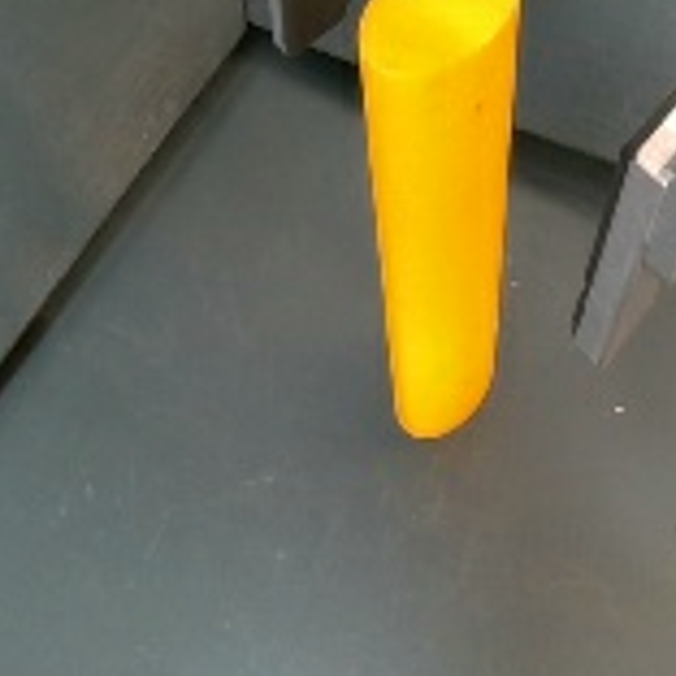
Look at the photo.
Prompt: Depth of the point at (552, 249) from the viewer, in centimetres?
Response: Approximately 21.8 centimetres.

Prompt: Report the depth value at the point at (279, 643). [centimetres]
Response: Approximately 17.7 centimetres.

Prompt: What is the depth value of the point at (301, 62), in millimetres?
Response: Approximately 274 millimetres.

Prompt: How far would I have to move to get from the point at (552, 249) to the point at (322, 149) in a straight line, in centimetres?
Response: Approximately 8.9 centimetres.

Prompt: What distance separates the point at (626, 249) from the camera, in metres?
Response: Approximately 0.113 metres.

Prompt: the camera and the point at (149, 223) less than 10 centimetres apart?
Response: Nope.

